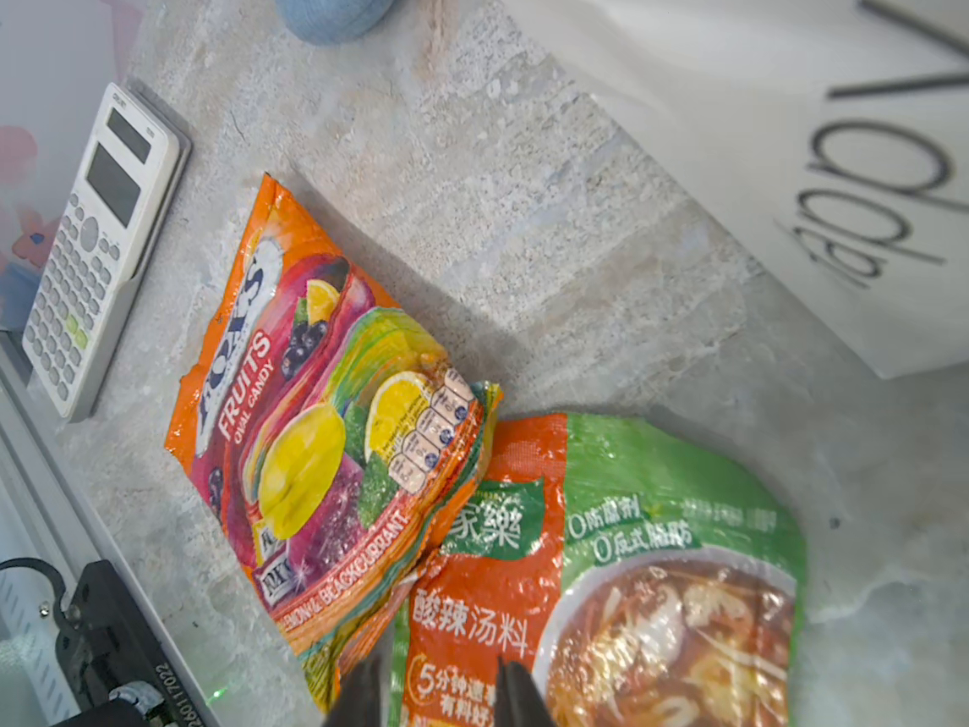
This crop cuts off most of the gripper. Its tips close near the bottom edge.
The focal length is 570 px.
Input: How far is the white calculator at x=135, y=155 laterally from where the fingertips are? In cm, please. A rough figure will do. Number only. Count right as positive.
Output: -17
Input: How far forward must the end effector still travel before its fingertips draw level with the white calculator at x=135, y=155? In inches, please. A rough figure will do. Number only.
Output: 10
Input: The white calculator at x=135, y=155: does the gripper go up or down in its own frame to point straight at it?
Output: up
